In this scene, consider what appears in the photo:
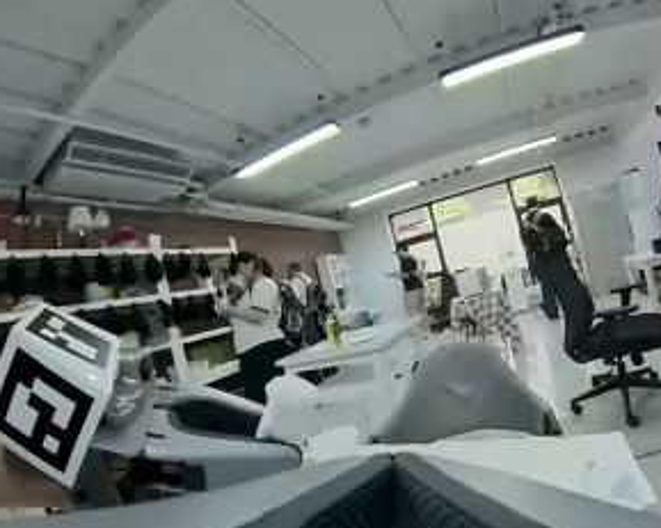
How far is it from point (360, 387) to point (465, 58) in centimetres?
284.2

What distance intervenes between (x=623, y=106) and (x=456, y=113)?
2.430 m

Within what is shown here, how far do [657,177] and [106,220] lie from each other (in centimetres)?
692.3

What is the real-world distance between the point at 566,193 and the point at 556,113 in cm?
123.8

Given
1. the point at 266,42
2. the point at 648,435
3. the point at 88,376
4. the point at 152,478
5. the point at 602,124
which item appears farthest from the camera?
the point at 602,124

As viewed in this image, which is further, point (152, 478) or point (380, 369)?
point (380, 369)

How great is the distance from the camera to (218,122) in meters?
3.193

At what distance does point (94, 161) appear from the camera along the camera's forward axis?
106.99 inches

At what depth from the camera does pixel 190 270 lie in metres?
3.387

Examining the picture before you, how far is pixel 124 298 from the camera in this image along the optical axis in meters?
2.790

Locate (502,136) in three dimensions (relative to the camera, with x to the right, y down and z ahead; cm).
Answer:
(222.2, -174.9, 409.2)

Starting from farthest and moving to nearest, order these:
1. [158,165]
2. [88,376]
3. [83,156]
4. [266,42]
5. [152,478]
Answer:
[158,165] > [83,156] > [266,42] > [152,478] > [88,376]

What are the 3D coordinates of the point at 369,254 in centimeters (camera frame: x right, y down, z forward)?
(54.6, -13.3, 488.7)

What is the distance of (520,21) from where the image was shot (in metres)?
2.281

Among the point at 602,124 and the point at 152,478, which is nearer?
the point at 152,478

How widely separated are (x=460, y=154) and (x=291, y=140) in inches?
99.19

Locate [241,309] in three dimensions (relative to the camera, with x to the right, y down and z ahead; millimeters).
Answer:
(-586, 293, 2254)

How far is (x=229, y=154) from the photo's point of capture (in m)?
3.791

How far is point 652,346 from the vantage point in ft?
4.143

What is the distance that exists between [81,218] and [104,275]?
1.640 ft

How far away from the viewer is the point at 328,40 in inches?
94.51

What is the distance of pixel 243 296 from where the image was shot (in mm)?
2322

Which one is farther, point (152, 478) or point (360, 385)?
point (360, 385)
